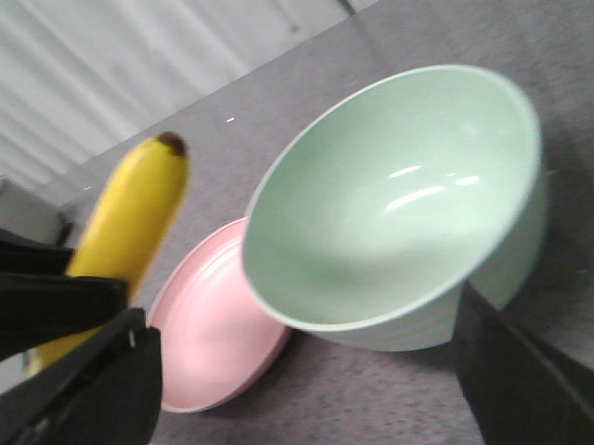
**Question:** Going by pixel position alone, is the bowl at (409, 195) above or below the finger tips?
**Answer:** Above

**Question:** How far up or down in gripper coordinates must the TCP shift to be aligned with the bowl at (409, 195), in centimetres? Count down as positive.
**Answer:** +4.3

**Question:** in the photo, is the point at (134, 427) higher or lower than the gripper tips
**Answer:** Lower

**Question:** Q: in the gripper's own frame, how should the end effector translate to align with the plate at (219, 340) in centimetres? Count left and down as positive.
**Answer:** +7.3, +18.6

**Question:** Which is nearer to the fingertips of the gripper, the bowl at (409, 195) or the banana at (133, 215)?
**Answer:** banana

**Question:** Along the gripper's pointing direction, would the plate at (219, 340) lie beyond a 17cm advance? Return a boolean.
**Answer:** True

